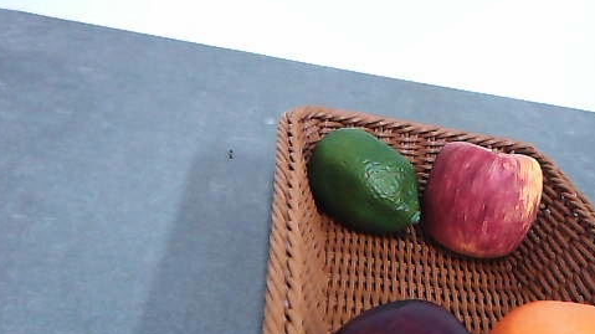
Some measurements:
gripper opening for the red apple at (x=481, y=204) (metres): 0.068
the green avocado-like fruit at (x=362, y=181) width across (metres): 0.081
